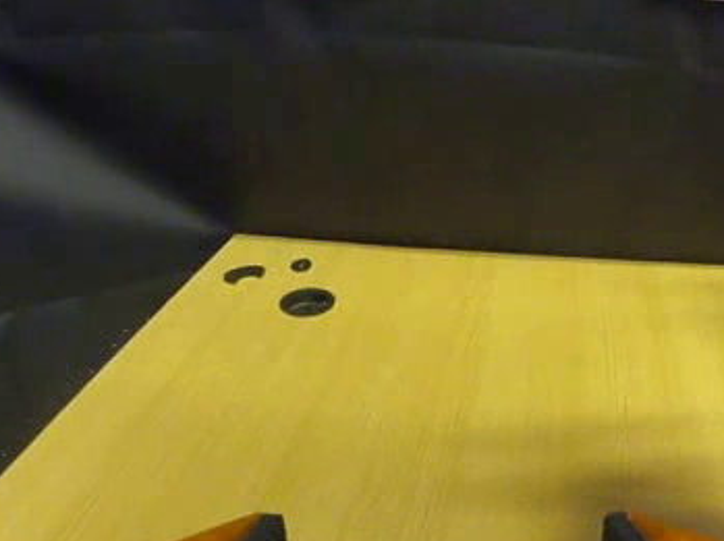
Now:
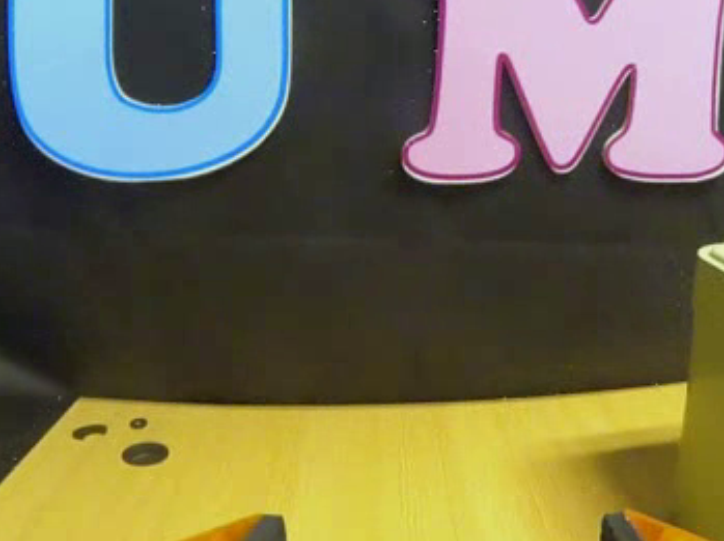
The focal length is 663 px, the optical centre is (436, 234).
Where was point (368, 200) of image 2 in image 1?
[606, 10]
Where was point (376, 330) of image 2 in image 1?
[599, 173]
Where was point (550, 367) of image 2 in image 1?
out of view
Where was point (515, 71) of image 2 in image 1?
out of view
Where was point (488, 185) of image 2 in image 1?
out of view
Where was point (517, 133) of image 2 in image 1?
out of view
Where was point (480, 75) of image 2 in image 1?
out of view
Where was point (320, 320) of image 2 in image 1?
[536, 156]
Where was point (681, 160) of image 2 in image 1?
out of view
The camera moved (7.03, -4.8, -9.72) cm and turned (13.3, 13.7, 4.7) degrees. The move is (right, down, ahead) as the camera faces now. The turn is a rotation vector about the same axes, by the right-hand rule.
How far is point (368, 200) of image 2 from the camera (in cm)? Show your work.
Same point in image 1: (606, 10)
Lens distortion: too large to triangulate
Depth by eye ≈ 66.2 cm
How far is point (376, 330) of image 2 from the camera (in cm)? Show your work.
Same point in image 1: (599, 173)
Lens distortion: too large to triangulate
Depth by eye ≈ 72.7 cm
